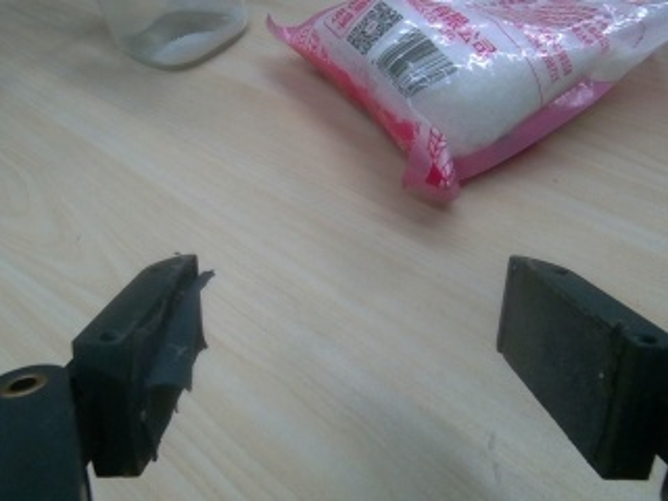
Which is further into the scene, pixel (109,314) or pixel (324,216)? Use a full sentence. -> As for pixel (109,314) and pixel (324,216), the farther away is pixel (324,216).
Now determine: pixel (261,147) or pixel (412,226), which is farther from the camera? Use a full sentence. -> Between pixel (412,226) and pixel (261,147), the one that lies farther from the camera is pixel (261,147).
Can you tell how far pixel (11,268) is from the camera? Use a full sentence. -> In this image, the depth of pixel (11,268) is roughly 18.4 cm.
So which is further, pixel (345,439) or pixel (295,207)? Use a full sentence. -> Ranking pixel (345,439) and pixel (295,207) by depth, the farther comes out as pixel (295,207).
